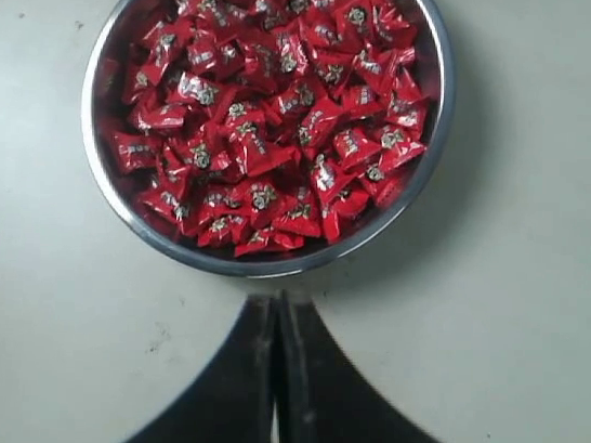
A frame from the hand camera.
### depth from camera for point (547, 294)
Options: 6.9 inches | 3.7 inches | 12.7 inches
12.7 inches

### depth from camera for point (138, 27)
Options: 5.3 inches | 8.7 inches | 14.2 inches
14.2 inches

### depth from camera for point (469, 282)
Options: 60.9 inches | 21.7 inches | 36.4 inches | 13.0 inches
13.0 inches

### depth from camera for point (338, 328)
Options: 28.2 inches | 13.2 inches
13.2 inches

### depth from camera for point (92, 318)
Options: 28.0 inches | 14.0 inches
14.0 inches

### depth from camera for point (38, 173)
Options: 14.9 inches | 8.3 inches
14.9 inches

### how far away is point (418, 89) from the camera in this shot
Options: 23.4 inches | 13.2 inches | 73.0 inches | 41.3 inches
13.2 inches

